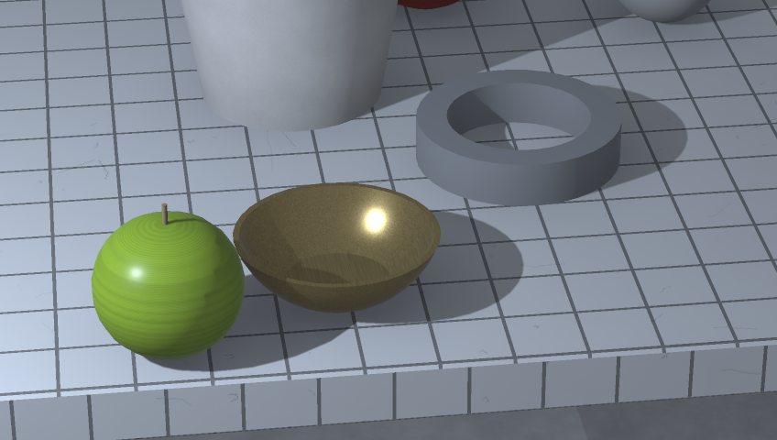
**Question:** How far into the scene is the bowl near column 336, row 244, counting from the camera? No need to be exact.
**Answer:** 1.3 m

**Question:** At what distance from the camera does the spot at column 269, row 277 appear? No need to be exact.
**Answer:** 1.2 m

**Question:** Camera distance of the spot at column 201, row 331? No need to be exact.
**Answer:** 1.2 m

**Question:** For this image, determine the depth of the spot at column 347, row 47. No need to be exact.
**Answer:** 1.4 m

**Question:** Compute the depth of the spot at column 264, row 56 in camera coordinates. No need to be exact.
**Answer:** 1.4 m

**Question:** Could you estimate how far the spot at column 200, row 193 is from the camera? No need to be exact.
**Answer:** 1.4 m

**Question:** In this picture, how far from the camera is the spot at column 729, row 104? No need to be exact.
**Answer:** 1.5 m

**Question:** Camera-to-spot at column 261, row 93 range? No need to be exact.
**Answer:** 1.4 m

